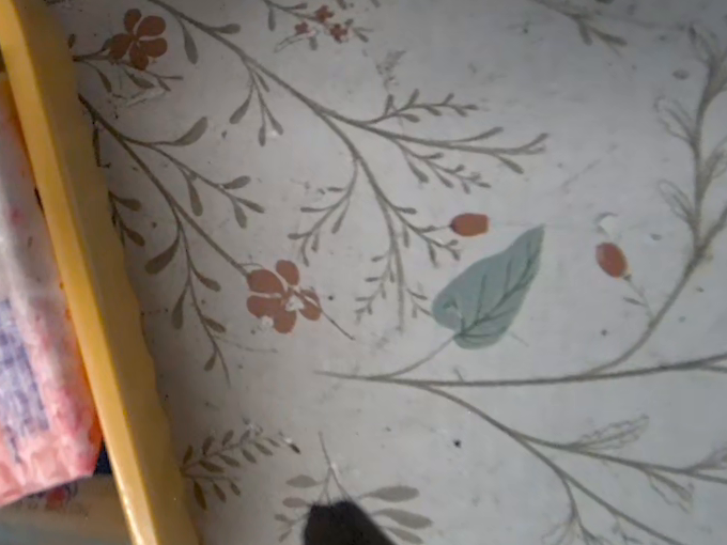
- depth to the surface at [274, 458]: 0.221 m
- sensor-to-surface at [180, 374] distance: 0.215 m
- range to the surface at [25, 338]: 0.133 m
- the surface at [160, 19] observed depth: 0.190 m
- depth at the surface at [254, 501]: 0.224 m
